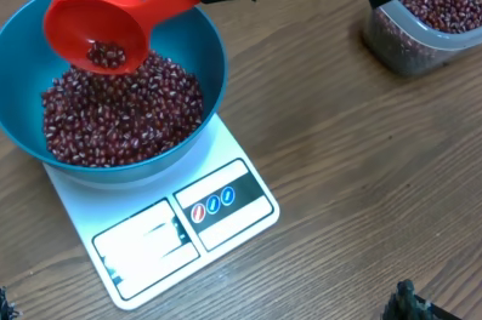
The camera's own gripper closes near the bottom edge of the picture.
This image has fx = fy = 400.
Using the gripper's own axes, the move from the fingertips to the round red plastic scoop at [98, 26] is six centimetres to the left, five centimetres up and eighteen centimetres forward.
